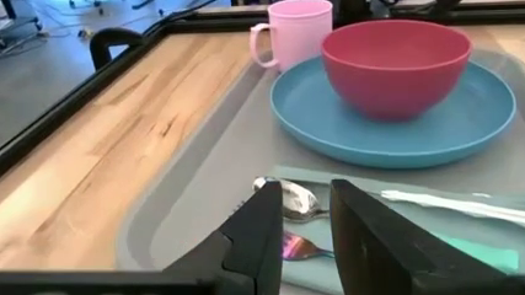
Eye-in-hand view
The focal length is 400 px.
Moving straight along its axis, the tool tip reaches the level of the white knife at pixel (467, 209) after 0.17 metres.
Getting the TCP in line with the white knife at pixel (467, 209) takes 0.14 metres to the right and 0.11 metres down.
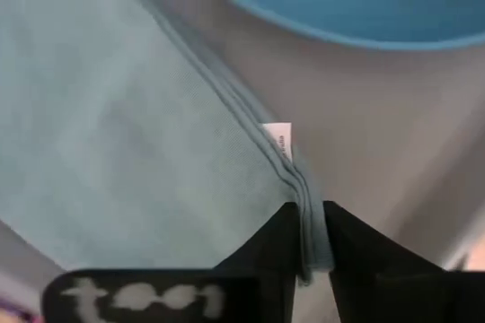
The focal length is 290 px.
Moving straight along its axis, the tool tip reaches the level of the small white label at pixel (280, 142) after 0.04 metres.
Getting the TCP in line with the small white label at pixel (280, 142) takes 0.01 metres to the left and 0.02 metres up.
